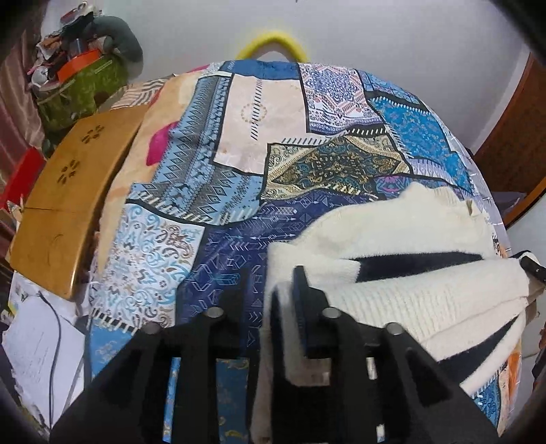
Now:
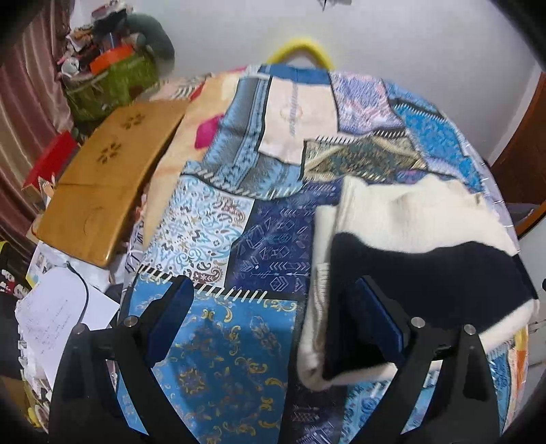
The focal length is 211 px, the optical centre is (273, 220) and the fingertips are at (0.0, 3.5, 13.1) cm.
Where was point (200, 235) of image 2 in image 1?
[145, 275]
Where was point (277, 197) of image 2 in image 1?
[231, 221]
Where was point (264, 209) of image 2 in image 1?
[215, 239]
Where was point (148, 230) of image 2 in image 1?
[100, 265]
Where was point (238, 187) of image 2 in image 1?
[187, 211]
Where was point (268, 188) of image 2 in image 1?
[221, 209]
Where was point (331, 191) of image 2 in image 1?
[291, 215]
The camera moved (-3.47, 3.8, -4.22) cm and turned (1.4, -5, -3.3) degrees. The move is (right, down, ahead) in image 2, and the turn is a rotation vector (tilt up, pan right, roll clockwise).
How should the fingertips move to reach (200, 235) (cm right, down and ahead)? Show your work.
Same point in image 1: (145, 275)
Lens distortion: too large to triangulate
Depth ≈ 23.9 cm
Right of the camera ≈ -8.6 cm
Down from the camera ≈ 1.7 cm
Offset = (right, down, depth) − fingertips = (-8.6, 1.7, 23.9) − (0.0, 3.5, 13.1) = (-8.6, -1.8, 10.8) cm
Would closing now pinch that exact spot? no
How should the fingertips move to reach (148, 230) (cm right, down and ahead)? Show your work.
Same point in image 1: (100, 265)
Lens distortion: too large to triangulate
Depth ≈ 26.8 cm
Right of the camera ≈ -18.3 cm
Down from the camera ≈ 1.4 cm
Offset = (right, down, depth) − fingertips = (-18.3, 1.4, 26.8) − (0.0, 3.5, 13.1) = (-18.3, -2.1, 13.7) cm
Would closing now pinch that exact spot? no
